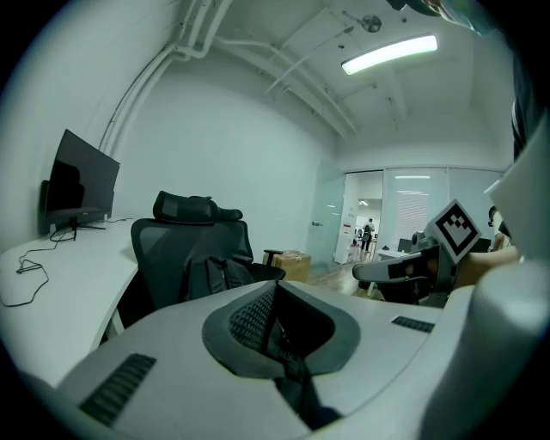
In camera coordinates, point 290,276 has a depth of 199cm.
The camera's distance to point 204,249 comes out to 65cm.
Measured from the camera, point 310,253 is 284cm away.
